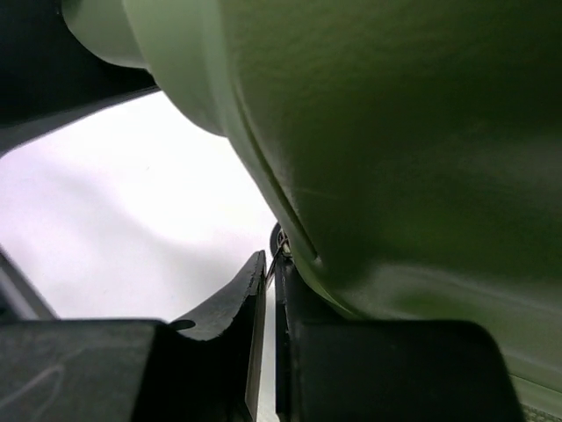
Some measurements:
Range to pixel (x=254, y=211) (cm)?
29.8 cm
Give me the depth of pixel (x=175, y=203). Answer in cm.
33.2 cm
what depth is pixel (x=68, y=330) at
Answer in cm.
3.3 cm
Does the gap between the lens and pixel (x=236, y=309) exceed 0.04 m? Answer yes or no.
yes
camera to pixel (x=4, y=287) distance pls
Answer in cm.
32.8 cm
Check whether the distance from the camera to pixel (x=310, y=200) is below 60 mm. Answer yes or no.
no
